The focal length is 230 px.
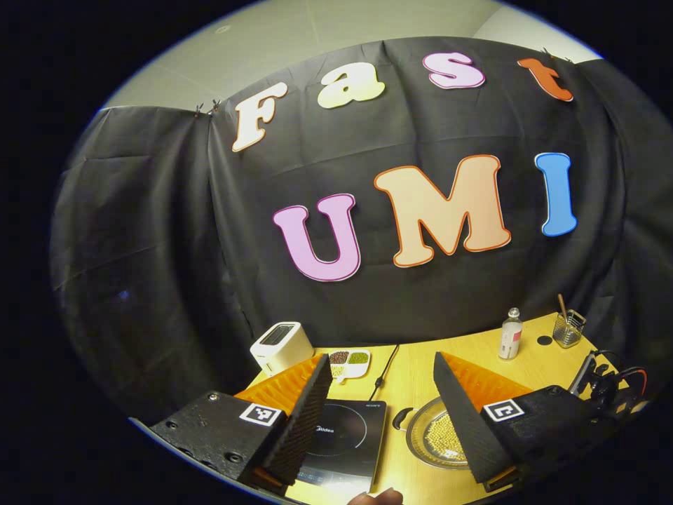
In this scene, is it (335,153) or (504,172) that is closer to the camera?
(504,172)

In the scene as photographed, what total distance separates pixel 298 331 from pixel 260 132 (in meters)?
0.845

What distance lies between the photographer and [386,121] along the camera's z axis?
0.542 metres

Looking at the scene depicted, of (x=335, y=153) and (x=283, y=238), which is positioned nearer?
(x=335, y=153)

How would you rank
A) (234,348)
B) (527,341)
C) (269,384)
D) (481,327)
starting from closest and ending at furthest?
(269,384)
(527,341)
(481,327)
(234,348)

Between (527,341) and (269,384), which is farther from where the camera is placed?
(527,341)

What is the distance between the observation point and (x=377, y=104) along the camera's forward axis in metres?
0.541

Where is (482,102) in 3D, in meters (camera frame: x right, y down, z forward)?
(0.396, -0.519, 0.408)

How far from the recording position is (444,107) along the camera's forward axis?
1.522 ft

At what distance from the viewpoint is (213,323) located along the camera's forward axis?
0.770 meters

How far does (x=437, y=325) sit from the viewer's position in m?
0.639

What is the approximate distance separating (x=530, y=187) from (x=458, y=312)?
49.1 cm

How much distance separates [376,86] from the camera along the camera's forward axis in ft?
1.731

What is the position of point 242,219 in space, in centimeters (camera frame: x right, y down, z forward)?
(-36.9, -14.2, 81.4)

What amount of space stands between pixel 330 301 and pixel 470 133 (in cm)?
74.3

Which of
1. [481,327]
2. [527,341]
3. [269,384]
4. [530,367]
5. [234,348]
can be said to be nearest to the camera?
[269,384]

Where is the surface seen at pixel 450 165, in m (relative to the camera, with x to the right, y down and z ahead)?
(0.292, -0.270, 0.499)

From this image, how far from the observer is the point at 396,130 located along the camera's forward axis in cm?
53.6

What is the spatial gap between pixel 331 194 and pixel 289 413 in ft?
2.110

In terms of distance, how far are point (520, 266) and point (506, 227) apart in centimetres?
15.2

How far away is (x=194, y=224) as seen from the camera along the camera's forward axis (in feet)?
2.572

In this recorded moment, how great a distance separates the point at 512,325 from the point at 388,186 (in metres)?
0.532

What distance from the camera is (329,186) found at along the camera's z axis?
2.140 feet
